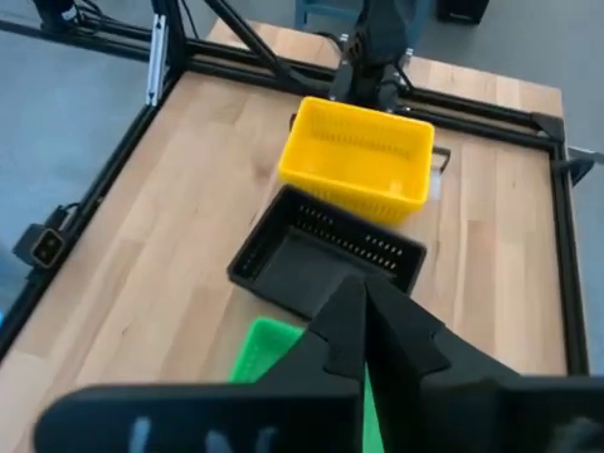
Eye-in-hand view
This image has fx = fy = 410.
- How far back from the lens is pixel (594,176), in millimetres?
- I'd estimate 1766 millimetres.
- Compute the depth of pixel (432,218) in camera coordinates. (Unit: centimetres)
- 65.6 centimetres, roughly.
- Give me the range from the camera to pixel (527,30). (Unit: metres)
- 2.317 metres from the camera.
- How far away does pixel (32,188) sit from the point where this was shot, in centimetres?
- The depth is 167.2 centimetres.
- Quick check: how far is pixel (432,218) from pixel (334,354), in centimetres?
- ~62.9 centimetres
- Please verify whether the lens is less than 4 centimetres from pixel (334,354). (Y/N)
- N.
